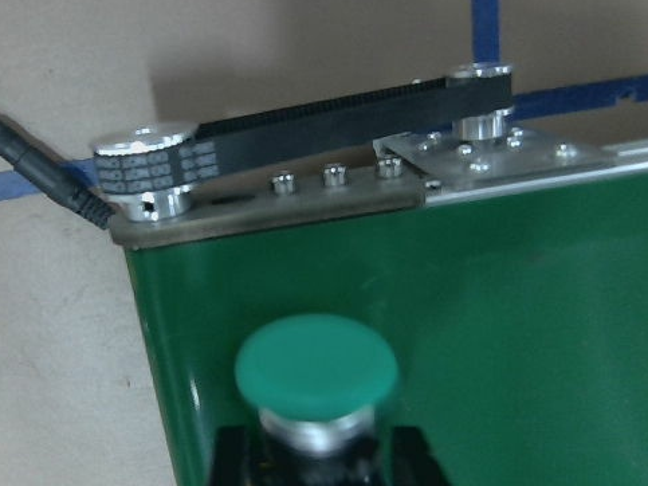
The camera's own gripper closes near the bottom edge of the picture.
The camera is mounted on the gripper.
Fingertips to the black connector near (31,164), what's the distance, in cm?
approximately 13.5 cm
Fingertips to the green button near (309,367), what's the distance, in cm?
approximately 2.7 cm
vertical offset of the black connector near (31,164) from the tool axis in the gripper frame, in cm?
7.7 cm up
